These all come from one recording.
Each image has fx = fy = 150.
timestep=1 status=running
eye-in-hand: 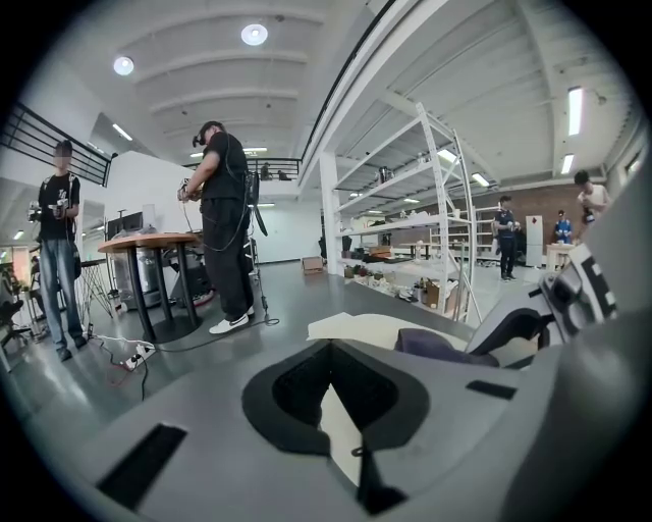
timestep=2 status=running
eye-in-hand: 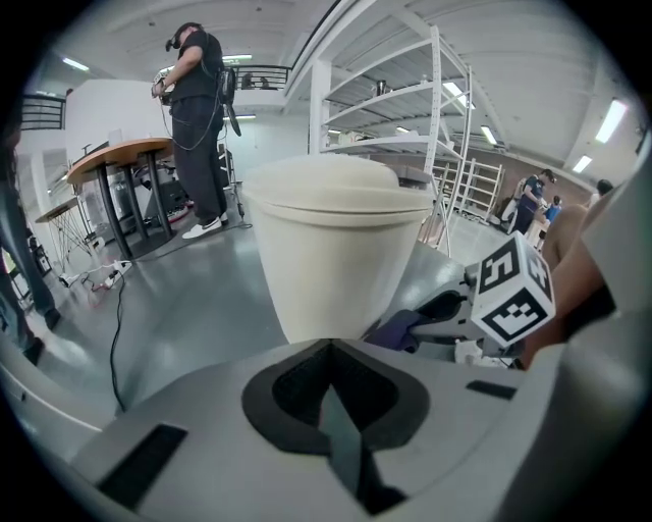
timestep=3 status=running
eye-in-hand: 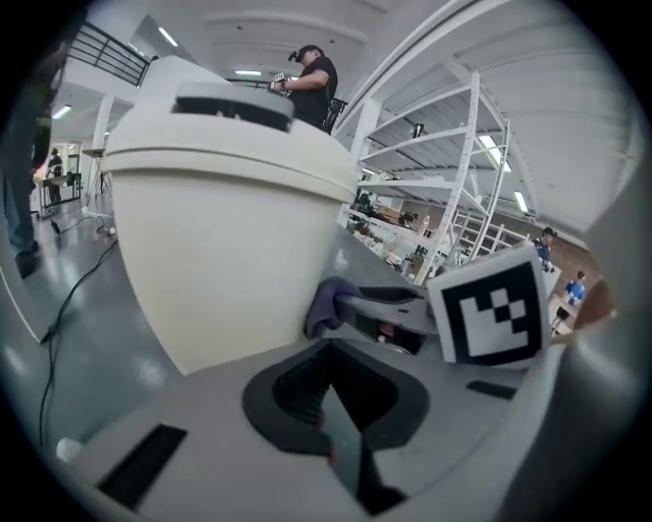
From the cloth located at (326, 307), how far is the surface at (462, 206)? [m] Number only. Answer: 1.64
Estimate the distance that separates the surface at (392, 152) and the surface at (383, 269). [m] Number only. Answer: 1.41
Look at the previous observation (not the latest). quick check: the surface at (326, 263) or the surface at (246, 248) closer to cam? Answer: surface at (326, 263)
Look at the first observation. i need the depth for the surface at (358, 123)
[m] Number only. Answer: 2.04
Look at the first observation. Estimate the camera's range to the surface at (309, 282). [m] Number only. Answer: 2.43
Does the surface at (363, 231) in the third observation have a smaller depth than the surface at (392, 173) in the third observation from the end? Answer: No
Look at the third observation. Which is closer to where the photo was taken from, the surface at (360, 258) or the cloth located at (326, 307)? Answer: cloth located at (326, 307)
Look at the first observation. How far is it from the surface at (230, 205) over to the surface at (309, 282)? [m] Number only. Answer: 1.72
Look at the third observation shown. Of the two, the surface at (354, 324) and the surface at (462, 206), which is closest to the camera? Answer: surface at (354, 324)
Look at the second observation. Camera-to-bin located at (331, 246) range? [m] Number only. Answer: 0.12
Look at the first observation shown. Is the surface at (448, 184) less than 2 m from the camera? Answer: Yes
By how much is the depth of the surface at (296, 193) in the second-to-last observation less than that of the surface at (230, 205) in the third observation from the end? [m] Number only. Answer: 0.79
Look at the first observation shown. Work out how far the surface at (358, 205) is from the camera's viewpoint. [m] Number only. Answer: 2.23
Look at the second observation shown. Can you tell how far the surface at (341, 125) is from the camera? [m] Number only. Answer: 1.92
